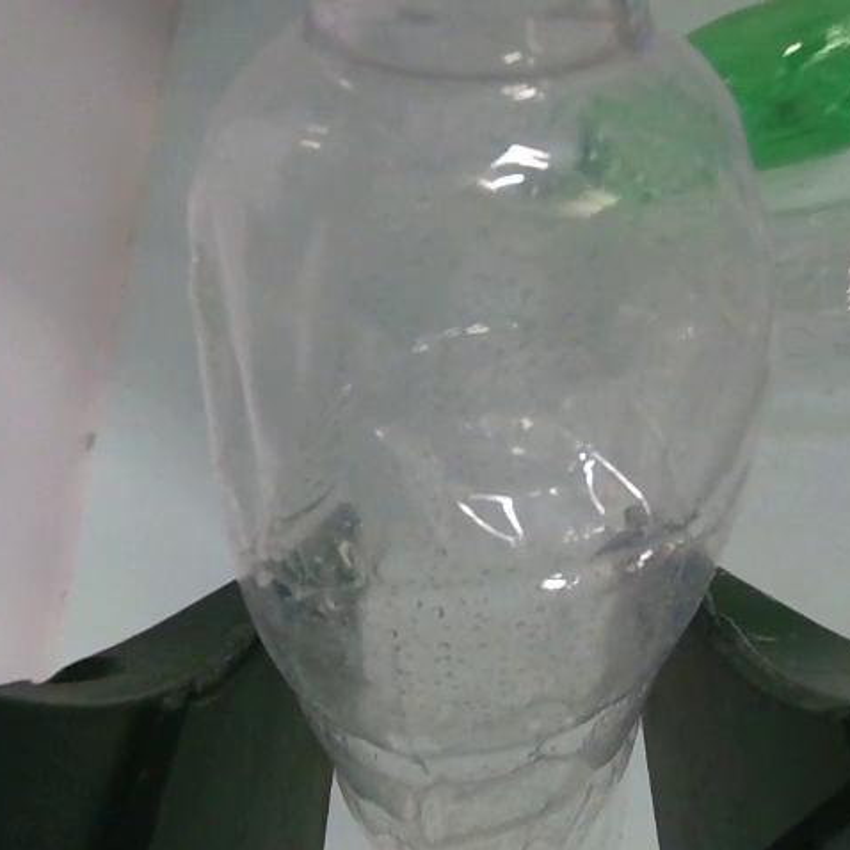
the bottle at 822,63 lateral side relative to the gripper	right
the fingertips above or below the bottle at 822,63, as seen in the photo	below
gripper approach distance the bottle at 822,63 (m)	0.19
